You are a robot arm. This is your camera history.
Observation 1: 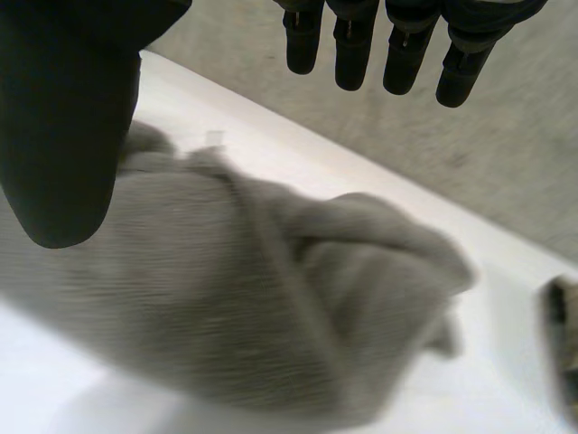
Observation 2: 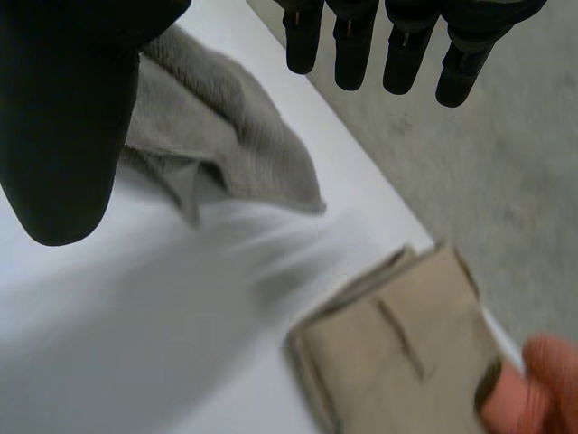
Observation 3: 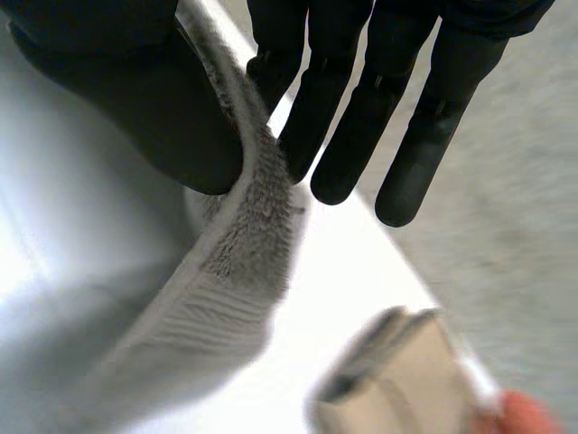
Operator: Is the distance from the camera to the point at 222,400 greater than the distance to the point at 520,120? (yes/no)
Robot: no
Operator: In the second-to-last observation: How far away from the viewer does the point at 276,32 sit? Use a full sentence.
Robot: Relative to the camera, the point at 276,32 sits at a depth of 652 mm.
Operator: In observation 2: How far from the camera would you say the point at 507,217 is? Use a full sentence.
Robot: The point at 507,217 appears at a camera distance of 497 mm.
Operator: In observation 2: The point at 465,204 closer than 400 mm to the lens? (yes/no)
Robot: no
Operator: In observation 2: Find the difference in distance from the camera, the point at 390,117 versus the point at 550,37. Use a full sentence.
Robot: From the viewpoint, the point at 390,117 is farther than the point at 550,37 by approximately 133 mm.
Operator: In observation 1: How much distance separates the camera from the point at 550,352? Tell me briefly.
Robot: The depth of the point at 550,352 is 327 mm.
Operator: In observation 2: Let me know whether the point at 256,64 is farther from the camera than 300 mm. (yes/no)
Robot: yes
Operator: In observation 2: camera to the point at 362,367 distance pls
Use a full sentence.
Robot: Seen from the camera, the point at 362,367 lies at a depth of 191 mm.
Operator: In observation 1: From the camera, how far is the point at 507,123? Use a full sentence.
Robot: The estimated depth of the point at 507,123 from the camera is 562 mm.
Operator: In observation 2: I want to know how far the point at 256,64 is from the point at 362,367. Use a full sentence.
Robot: The point at 256,64 and the point at 362,367 sit about 446 mm from each other.
